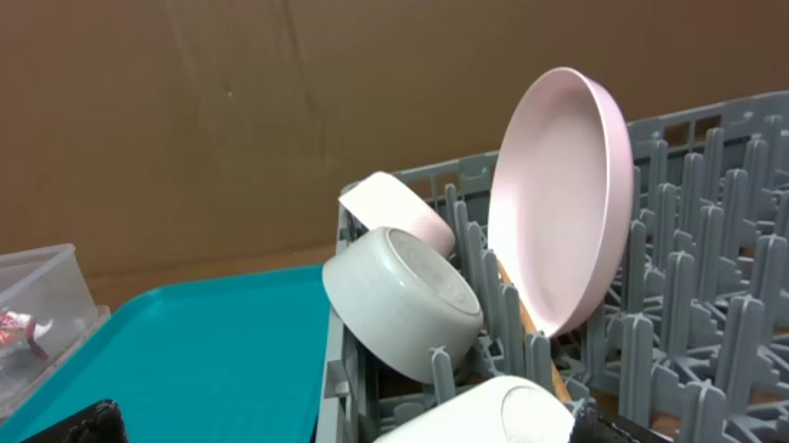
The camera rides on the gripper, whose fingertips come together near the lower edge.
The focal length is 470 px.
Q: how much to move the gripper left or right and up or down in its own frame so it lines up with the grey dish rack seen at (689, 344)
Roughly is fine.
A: 0.23 meters right; 0.11 meters down
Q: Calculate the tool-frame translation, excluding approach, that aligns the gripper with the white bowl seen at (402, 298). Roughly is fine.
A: 0.03 meters right; 0.06 meters down
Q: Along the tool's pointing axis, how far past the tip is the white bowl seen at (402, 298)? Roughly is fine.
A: 0.17 meters
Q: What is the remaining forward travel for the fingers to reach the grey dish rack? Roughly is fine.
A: 0.19 meters
